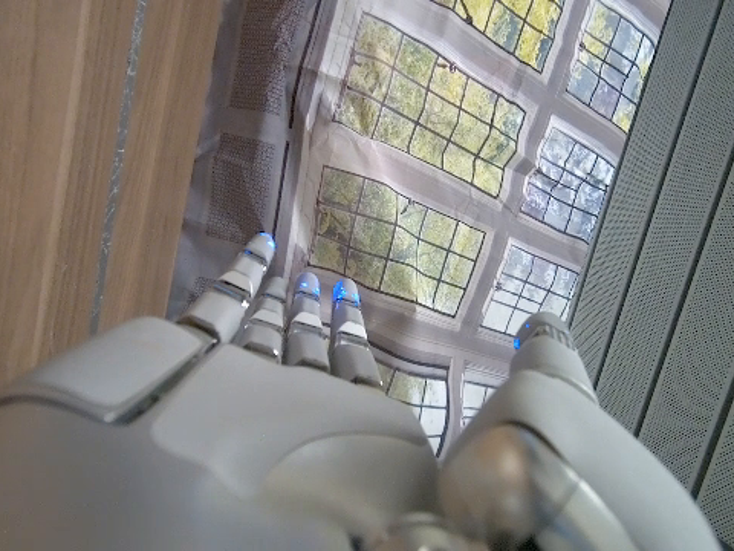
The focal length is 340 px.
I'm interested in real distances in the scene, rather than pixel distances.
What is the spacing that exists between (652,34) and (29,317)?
1059mm

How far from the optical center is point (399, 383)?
599 millimetres

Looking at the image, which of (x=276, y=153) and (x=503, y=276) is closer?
(x=276, y=153)

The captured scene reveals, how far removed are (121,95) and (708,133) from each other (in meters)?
1.777

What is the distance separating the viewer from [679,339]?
1.215 meters

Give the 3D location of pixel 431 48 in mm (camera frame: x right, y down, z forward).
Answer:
(104, -343, 577)

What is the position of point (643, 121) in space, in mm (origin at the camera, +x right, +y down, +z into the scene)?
(1103, -568, 1463)

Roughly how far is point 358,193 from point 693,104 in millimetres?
1530

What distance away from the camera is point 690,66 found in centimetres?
138.7

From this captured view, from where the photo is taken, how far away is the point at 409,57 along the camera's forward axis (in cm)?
56.3

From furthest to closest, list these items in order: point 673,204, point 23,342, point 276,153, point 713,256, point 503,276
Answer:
point 673,204, point 713,256, point 503,276, point 276,153, point 23,342

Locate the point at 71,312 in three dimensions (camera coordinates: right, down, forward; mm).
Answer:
(-263, 31, 284)

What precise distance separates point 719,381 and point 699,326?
16.6 centimetres

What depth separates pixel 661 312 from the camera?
1279mm

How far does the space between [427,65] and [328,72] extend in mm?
167

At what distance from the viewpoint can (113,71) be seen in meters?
0.277

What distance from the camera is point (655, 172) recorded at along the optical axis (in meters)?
1.411

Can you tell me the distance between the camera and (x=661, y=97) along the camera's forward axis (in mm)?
1434

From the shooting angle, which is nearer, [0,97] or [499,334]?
[0,97]

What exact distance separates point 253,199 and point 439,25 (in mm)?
403

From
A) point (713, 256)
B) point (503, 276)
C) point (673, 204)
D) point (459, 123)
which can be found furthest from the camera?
point (673, 204)

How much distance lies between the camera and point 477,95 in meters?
0.622

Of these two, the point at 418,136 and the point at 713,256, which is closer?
the point at 418,136
